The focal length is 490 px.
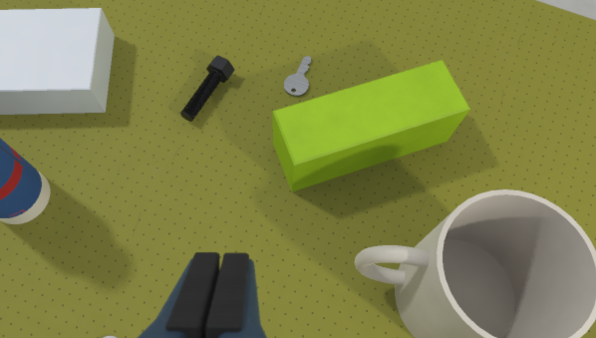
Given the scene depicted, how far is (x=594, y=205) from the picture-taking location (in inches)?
15.06

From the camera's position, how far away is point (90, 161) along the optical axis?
0.379 meters

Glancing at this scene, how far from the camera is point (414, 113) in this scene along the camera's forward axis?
346 mm

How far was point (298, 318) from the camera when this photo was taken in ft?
1.112

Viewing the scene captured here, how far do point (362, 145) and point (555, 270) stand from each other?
14.1 cm

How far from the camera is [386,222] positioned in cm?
37.0

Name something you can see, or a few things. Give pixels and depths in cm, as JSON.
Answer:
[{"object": "mug", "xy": [494, 278], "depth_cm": 35.2}, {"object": "bolt", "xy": [207, 86], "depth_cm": 39.4}, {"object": "box", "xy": [37, 62], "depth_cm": 37.1}, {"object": "key", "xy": [298, 80], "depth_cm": 41.3}, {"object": "block", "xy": [367, 124], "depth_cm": 34.1}]

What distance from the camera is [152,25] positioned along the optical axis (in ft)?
1.421

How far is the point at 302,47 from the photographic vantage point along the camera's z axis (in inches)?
16.93

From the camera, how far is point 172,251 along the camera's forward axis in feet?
1.160

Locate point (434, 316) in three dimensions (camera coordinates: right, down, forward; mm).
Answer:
(78, 85, 281)

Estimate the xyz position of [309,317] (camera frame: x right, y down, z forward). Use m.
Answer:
(0.008, 0.104, 0.339)
